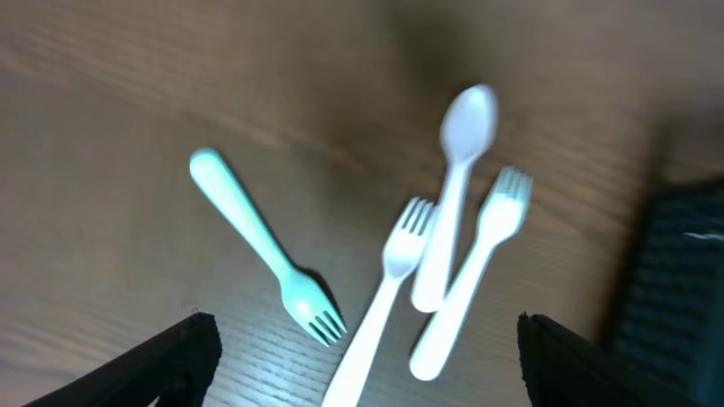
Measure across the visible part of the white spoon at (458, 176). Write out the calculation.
True span ≈ 15.7 cm
Opposite edges: (435, 310), (475, 86)
Apparent span = √((475 − 435)² + (310 − 86)²) = 228 px
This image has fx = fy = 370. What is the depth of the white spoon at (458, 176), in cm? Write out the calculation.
Distance from the camera = focal length × true span ÷ apparent span = 370 × 15.7 ÷ 228 = 25.5 cm
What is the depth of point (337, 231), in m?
0.26
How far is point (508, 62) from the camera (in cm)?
27.3
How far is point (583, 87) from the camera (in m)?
0.28
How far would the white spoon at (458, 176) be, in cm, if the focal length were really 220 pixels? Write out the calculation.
Distance from the camera = focal length × true span ÷ apparent span = 220 × 15.7 ÷ 228 = 15.1 cm
